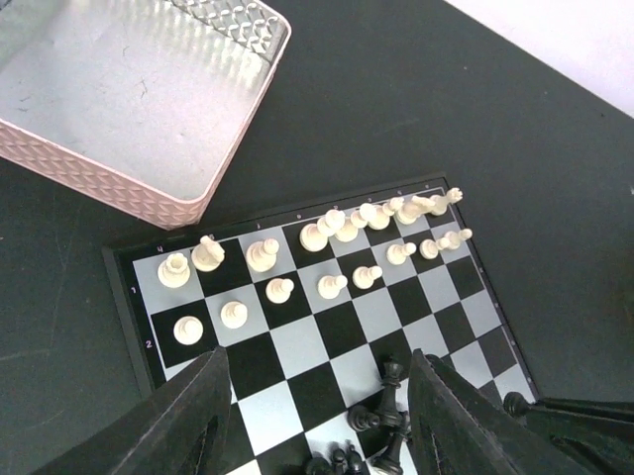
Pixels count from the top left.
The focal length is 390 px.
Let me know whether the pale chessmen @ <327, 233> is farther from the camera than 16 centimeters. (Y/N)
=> Y.
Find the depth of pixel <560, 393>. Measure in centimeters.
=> The distance between the lens and pixel <560, 393> is 35 centimeters.
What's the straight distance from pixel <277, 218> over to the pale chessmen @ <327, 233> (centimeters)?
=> distance from pixel <277, 218> to the pale chessmen @ <327, 233> is roughly 4 centimeters
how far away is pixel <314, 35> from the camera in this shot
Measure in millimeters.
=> The depth of pixel <314, 35> is 364 millimeters.
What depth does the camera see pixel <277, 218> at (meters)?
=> The distance between the lens and pixel <277, 218> is 0.27 meters.
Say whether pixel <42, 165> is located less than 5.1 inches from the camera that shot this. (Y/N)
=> N.
